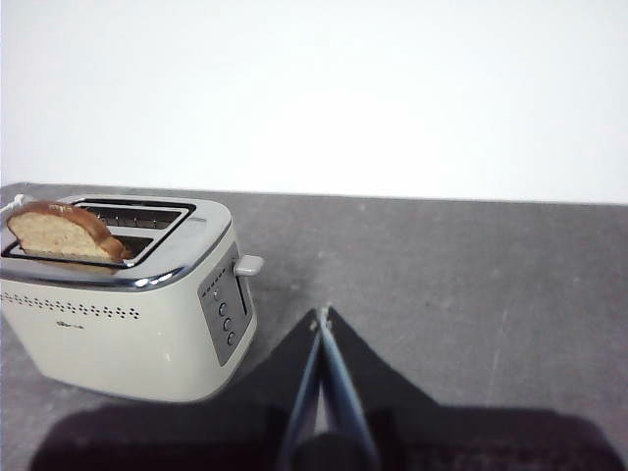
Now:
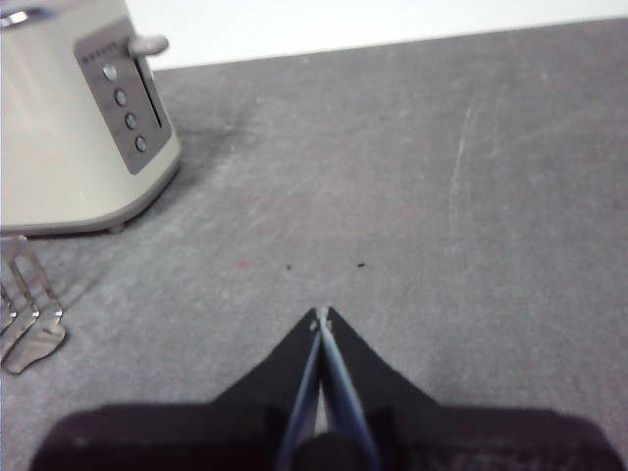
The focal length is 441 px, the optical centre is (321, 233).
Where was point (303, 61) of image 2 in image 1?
[360, 208]
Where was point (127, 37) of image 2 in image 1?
[233, 261]
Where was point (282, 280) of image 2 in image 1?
out of view
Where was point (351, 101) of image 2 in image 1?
[401, 275]
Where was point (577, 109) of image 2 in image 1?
[601, 333]
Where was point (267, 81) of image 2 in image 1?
[328, 230]
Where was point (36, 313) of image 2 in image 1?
out of view
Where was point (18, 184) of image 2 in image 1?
[135, 373]
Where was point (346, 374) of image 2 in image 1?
on the gripper
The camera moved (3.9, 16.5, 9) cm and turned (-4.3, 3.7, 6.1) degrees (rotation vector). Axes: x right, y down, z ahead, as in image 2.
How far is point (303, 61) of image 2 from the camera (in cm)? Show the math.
Same point in image 1: (360, 208)
Lens distortion: small
Without the rotation = (360, 208) rotated by (4.3, -3.7, -6.1) degrees = (327, 172)
Parallax in y = 172 − 61 = 111 px
Pixels from centre = 172 − 233 = -61 px
Depth = (focal length × move down − pixels from centre × move ahead) / parallax = (441 × 16.5 − (-61) × 9) / 111 = (7276.5 − (-549)) / 111 = 7825.5 / 111 = 70.5 cm
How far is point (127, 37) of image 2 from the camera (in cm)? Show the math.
Same point in image 1: (233, 261)
Lens distortion: small
Without the rotation = (233, 261) rotated by (4.3, -3.7, -6.1) degrees = (205, 239)
Parallax in y = 239 − 37 = 202 px
Pixels from centre = 239 − 233 = 6 px
Depth = (focal length × move down − pixels from centre × move ahead) / parallax = (441 × 16.5 − 6 × 9) / 202 = (7276.5 − 54) / 202 = 7222.5 / 202 = 35.8 cm
